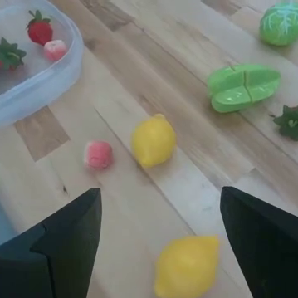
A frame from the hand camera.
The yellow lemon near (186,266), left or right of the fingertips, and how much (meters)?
It comes to 0.026 meters right.
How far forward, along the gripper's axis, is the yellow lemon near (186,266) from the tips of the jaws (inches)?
The yellow lemon near (186,266) is 2.4 inches ahead.
